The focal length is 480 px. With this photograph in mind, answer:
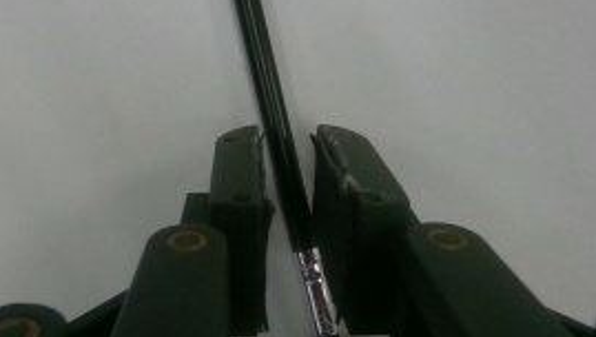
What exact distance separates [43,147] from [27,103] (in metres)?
0.01

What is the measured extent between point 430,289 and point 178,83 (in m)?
0.07

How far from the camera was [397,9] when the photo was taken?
115 mm

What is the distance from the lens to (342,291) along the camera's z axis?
0.08 m

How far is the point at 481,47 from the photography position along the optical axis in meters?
0.12

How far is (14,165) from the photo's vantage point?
0.11 m

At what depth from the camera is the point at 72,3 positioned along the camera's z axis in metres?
0.11

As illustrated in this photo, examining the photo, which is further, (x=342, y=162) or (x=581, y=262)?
(x=581, y=262)

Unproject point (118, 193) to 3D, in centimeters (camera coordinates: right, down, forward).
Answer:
(-4.3, 0.6, 11.2)

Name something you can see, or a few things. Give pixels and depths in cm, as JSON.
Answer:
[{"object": "brush", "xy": [262, 83], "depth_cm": 11.1}]

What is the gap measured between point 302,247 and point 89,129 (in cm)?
5.7

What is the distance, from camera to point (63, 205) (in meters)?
0.11

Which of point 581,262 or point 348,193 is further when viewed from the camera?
point 581,262

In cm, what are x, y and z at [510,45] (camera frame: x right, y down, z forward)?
(4.9, -2.8, 11.7)

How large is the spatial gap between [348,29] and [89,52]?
0.06 m

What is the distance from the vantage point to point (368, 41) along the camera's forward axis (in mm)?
115

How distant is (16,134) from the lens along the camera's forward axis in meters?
0.11

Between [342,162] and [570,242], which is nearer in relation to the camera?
[342,162]
